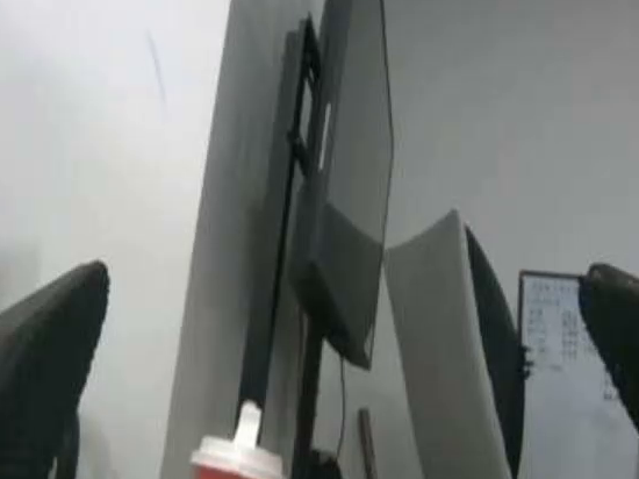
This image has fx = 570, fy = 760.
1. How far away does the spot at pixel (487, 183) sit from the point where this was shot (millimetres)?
3033 mm.
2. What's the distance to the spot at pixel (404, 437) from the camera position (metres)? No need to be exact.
2.85 m.
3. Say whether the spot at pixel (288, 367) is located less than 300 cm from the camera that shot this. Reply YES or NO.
YES.
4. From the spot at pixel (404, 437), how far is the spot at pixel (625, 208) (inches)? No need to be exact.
55 in.
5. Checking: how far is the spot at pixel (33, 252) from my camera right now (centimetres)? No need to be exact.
99 cm.
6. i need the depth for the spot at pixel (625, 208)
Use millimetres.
2863 mm.
